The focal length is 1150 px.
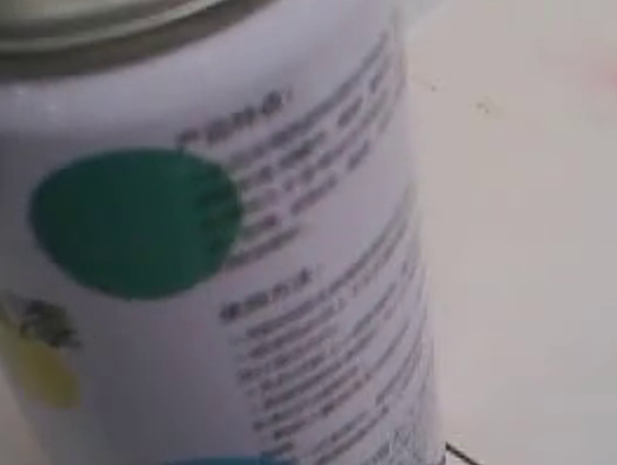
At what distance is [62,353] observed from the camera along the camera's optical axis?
128 millimetres

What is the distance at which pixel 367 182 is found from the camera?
0.125 metres

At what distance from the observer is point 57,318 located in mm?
123

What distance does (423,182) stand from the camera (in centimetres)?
26.7

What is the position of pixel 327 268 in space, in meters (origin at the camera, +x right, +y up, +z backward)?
(0.002, -0.004, -0.127)

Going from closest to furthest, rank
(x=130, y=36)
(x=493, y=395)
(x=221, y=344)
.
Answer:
(x=130, y=36) → (x=221, y=344) → (x=493, y=395)

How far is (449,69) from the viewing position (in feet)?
0.958

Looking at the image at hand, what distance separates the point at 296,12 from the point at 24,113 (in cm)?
2.6

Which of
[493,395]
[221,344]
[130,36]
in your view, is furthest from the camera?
[493,395]

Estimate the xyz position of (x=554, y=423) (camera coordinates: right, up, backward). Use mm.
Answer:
(46, -35, -223)

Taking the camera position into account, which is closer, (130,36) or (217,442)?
(130,36)

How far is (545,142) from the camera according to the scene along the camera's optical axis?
0.271 meters

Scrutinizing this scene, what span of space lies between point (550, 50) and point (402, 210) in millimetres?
169

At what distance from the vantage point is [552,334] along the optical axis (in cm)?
23.6

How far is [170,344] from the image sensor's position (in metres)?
0.125

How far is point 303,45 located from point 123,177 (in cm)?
2.1

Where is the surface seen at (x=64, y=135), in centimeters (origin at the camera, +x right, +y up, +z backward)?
(-2.2, 0.9, -10.3)

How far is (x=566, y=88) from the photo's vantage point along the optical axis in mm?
282

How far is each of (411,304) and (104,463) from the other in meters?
0.043

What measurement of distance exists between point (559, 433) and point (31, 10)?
152mm

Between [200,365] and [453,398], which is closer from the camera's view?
[200,365]

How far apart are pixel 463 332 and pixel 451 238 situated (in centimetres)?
2.5

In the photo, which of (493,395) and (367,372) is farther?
(493,395)
